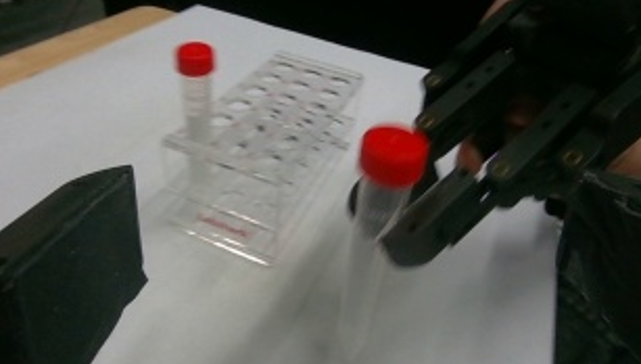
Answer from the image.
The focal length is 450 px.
Question: I want to know how far the spot at (406, 239) is from the spot at (61, 235). Use mm. Answer in JSON.
Answer: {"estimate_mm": 113}

Question: Check whether the distance from the camera to the spot at (353, 38) is below 500 mm. Answer in JSON.
Answer: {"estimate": false}

Question: Which lies at a shorter distance from the camera: the spot at (406, 239) or the spot at (26, 124)? Answer in JSON.
Answer: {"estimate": "spot at (406, 239)"}

